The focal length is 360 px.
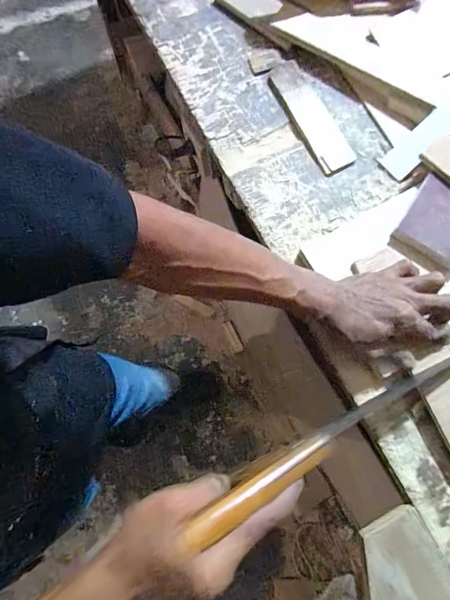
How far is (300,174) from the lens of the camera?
0.468m

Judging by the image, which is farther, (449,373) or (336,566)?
(336,566)

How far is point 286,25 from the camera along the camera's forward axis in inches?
19.47

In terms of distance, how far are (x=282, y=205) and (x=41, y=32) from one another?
1840mm

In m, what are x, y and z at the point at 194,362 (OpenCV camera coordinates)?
(-0.104, 0.212, 1.253)

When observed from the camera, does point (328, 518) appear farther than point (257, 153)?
Yes

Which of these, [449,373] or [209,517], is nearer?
[209,517]

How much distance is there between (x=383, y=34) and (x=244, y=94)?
0.218 m

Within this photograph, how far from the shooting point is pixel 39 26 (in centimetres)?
165.9

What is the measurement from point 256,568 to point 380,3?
1380 millimetres

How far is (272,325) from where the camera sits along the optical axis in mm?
1244

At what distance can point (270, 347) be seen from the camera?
124.1cm

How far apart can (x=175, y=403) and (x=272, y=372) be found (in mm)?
339

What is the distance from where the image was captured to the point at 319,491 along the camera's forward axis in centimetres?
112.6

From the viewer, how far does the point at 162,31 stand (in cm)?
52.7

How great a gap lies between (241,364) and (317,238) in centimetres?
85.6

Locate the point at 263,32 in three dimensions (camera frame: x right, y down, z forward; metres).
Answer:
(0.056, -0.388, 0.519)

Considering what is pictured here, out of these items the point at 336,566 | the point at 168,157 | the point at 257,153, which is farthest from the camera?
the point at 336,566

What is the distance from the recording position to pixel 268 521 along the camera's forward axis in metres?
0.267

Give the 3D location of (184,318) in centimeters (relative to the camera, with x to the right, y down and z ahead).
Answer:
(-14.3, 6.6, 129.8)

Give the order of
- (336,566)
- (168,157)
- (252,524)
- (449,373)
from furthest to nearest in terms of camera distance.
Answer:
(336,566) > (168,157) > (449,373) > (252,524)

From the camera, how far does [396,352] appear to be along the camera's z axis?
37.2 centimetres

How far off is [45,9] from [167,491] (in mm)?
2285
